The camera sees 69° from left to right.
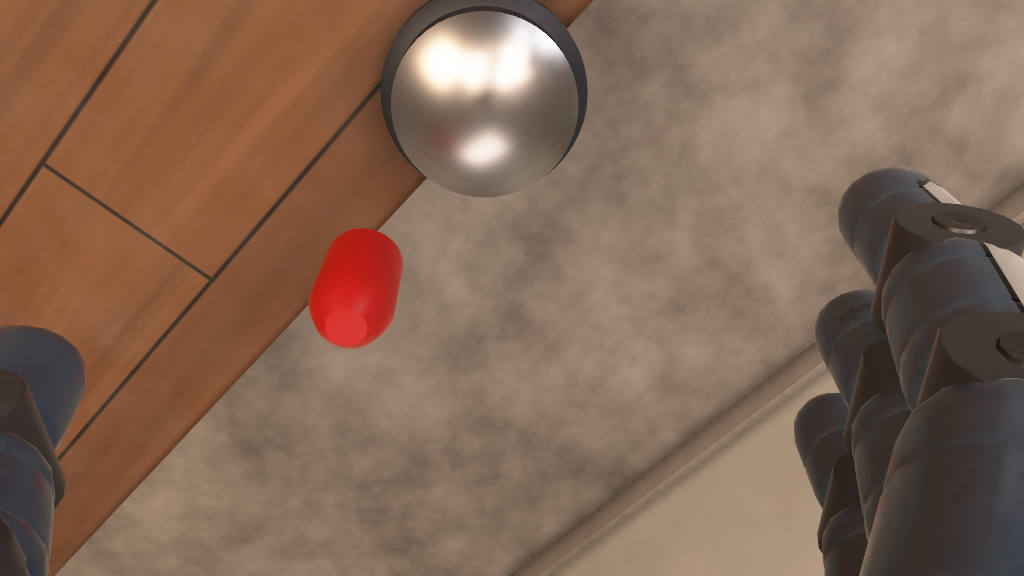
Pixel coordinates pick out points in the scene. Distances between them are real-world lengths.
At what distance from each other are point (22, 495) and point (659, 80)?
1221mm

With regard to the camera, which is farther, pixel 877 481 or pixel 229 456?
pixel 229 456

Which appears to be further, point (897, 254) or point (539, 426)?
point (539, 426)

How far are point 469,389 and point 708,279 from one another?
51.5 cm

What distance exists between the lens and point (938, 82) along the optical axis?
4.074 feet

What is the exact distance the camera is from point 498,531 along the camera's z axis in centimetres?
169.2

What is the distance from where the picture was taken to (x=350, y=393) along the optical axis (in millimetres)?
1493

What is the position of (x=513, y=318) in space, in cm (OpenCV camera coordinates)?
(0.3, 5.8, 142.5)

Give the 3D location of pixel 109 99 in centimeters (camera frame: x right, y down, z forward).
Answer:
(-19.7, -9.2, 36.6)

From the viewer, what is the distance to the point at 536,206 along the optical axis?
131.7 cm

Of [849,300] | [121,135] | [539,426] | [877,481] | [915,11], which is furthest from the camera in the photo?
[539,426]

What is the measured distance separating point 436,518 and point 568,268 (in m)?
0.68

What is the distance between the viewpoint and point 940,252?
94 mm

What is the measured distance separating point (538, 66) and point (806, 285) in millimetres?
1223

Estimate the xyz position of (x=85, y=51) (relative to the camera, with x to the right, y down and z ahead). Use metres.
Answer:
(-0.203, -0.112, 0.355)

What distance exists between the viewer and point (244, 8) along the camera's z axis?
34.9cm

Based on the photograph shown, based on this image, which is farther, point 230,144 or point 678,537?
point 678,537

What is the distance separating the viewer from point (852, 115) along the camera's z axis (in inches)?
49.71

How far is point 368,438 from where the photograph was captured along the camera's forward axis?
60.99 inches

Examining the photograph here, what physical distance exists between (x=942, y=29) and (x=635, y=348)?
749mm

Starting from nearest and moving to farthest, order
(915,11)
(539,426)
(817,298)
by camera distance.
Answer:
(915,11)
(817,298)
(539,426)

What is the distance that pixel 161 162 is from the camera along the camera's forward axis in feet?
1.25

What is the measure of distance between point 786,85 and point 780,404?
61.9 cm
